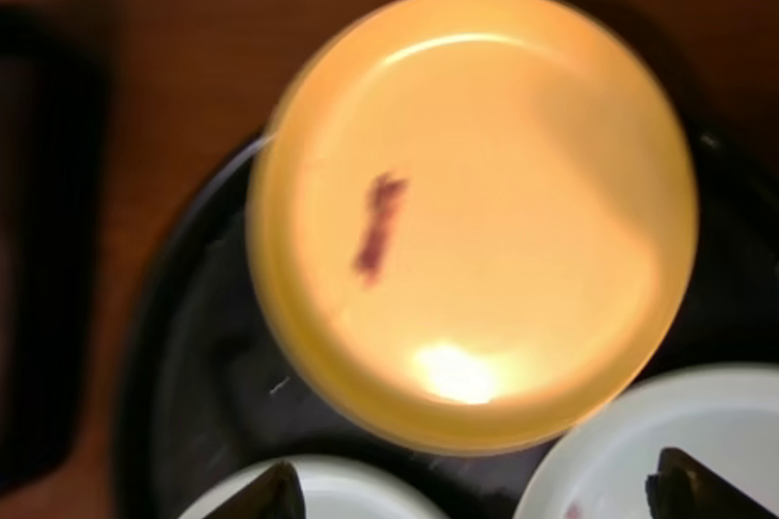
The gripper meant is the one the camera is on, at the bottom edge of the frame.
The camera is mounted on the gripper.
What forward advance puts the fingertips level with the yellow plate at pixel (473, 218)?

Approximately 6.2 inches

